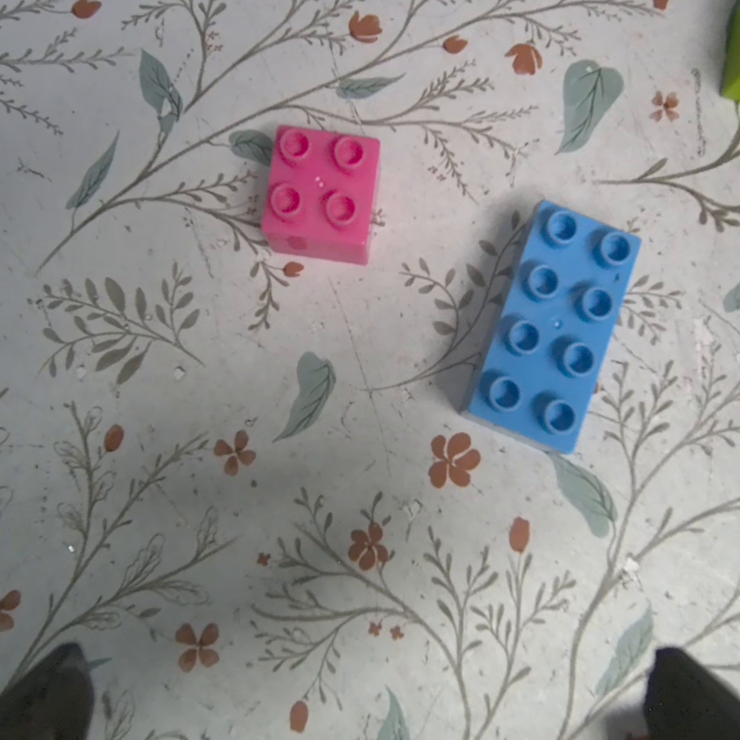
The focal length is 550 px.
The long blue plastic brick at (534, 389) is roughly 31mm across.
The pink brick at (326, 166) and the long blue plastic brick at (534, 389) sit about 86mm from each other.
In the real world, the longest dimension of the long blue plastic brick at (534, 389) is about 63mm.
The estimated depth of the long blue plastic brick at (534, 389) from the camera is 156mm.
